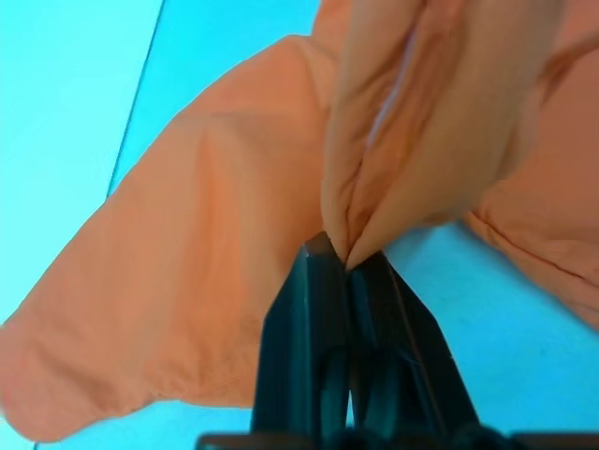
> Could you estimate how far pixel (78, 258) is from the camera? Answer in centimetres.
Estimated at 17.3 cm.
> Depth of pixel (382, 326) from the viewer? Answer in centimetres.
6.4 cm from the camera.
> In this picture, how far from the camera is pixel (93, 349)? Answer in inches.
It's 6.6 in away.
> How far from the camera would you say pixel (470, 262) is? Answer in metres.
Its depth is about 0.151 m.
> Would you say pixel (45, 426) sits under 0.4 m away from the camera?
yep
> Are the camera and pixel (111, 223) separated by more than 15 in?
nope
